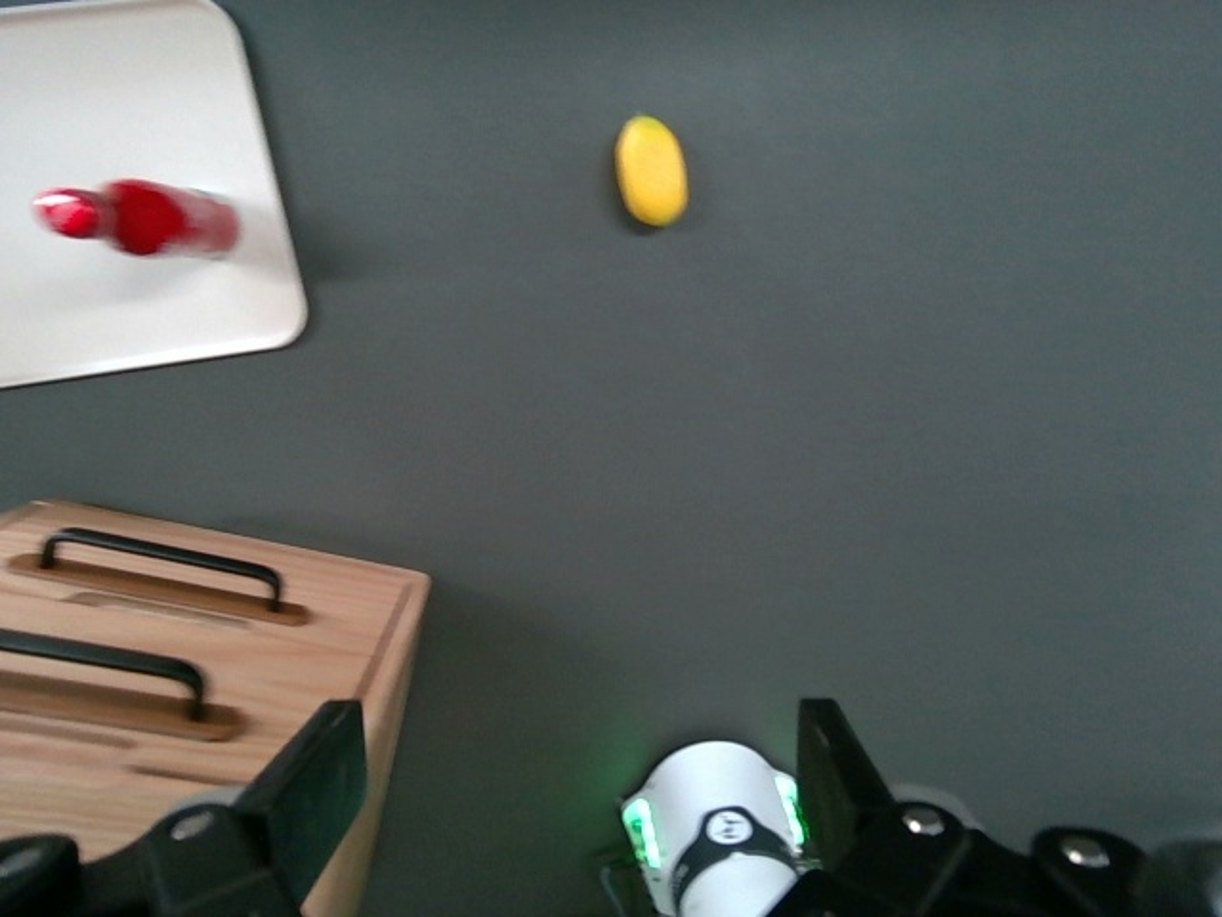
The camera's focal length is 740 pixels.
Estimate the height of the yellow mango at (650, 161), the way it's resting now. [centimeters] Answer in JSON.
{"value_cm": 4.2}
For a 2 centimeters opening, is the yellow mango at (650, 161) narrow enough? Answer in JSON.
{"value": false}
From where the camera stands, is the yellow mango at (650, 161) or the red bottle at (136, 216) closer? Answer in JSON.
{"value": "red bottle"}
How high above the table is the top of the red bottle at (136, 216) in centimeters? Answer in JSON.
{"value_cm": 17.4}
